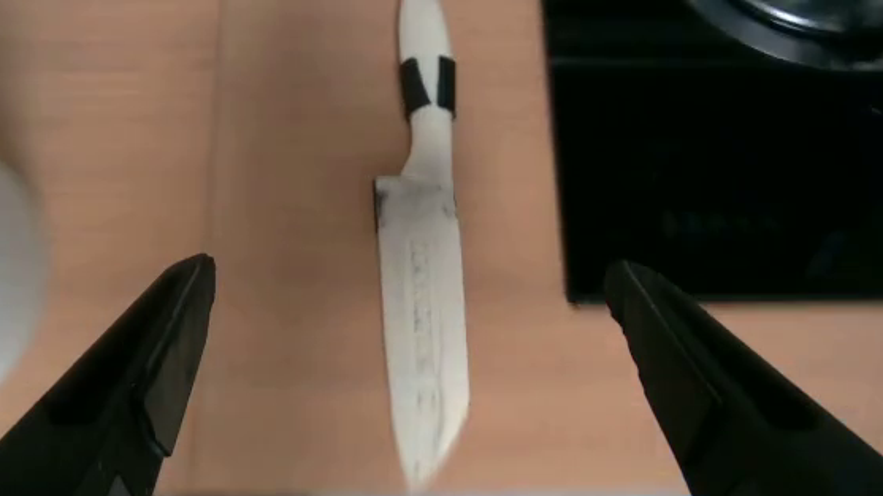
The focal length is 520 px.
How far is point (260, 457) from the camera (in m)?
0.259
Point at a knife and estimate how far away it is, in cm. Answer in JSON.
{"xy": [424, 286], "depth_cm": 26.8}
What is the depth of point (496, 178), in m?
0.296
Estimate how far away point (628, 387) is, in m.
0.268
